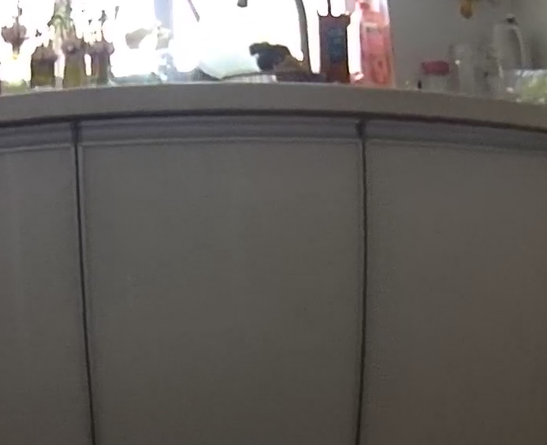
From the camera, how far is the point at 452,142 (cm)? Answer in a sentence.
From the lens, the point at 452,142 is about 80.5 centimeters away.
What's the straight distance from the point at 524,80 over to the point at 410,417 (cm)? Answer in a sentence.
The segment joining the point at 524,80 and the point at 410,417 has a length of 80.8 centimeters.
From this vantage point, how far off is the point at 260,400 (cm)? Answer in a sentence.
From the lens, the point at 260,400 is about 75.6 centimeters away.
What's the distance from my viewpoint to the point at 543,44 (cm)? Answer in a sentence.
The point at 543,44 lies at roughly 132.8 centimeters from the camera.
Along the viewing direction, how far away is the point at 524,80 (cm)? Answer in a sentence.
From the viewpoint of this photo, the point at 524,80 is 117.1 centimeters away.
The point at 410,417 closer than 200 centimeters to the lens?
Yes.
